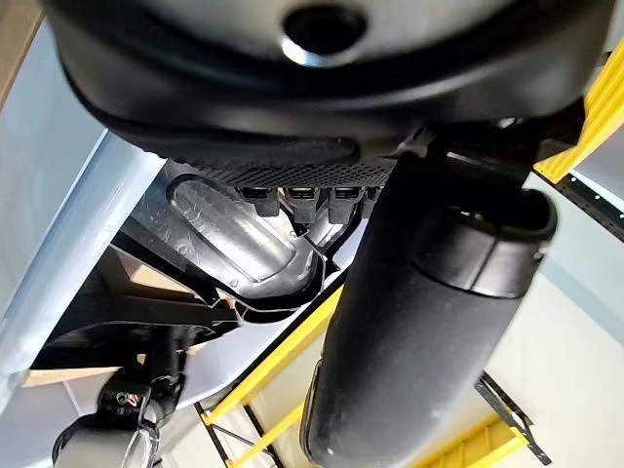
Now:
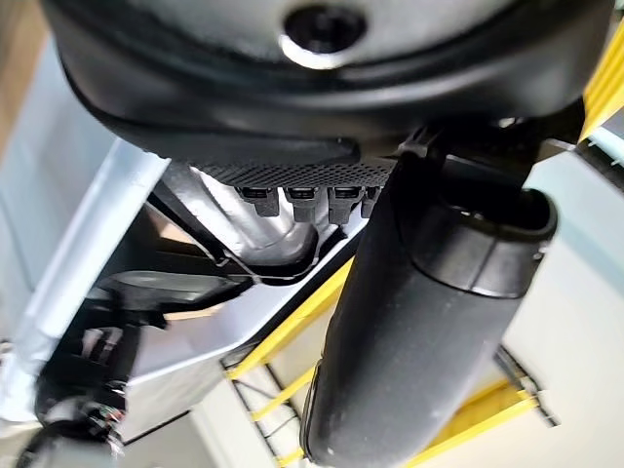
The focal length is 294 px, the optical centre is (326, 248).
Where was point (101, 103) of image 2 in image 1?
on the gripper
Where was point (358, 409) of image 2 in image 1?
moved
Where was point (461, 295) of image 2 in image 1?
on the gripper
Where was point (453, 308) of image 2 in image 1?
on the gripper
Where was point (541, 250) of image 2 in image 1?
on the gripper
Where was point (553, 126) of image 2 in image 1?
on the gripper
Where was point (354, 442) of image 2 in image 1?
moved
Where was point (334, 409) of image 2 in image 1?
on the gripper
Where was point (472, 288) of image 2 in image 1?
on the gripper
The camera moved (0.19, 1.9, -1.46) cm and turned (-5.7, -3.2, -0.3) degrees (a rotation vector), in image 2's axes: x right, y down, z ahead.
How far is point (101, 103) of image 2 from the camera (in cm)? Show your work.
Match in image 1: it moves with the camera, so can't triangulate
Estimated depth ≈ 5.3 cm
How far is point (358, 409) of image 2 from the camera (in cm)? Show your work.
Match in image 1: it moved, so can't triangulate
Estimated depth ≈ 7.8 cm
